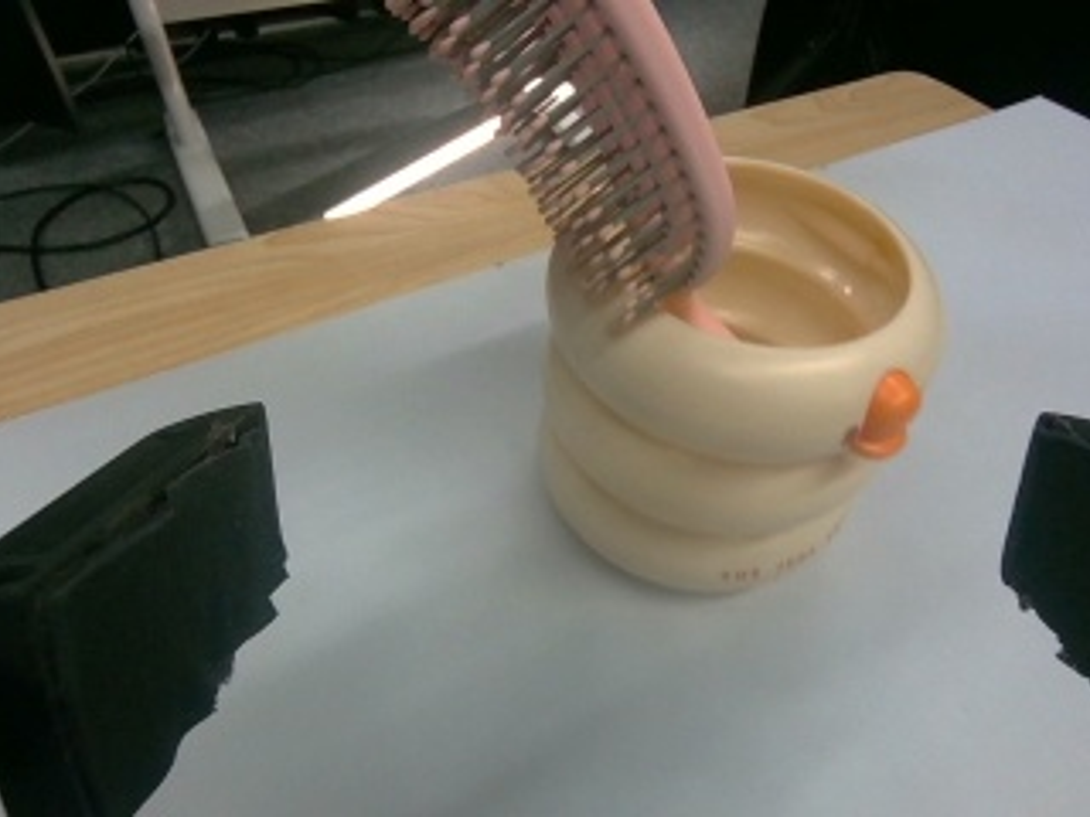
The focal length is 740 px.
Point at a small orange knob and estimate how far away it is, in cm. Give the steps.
Position in the image: (880, 437)
Edges: (869, 454), (910, 379)
Span in pixels = √((910 − 869)² + (454 − 379)²) = 85 px
Physical span ≈ 1.9 cm
Distance = focal length × physical span ÷ span in pixels = 740 × 1.9 ÷ 85 = 16.5 cm
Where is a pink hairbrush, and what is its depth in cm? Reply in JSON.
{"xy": [570, 62], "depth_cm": 12.1}
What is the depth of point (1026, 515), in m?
0.086
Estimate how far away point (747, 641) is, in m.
0.222
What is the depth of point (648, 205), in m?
0.140
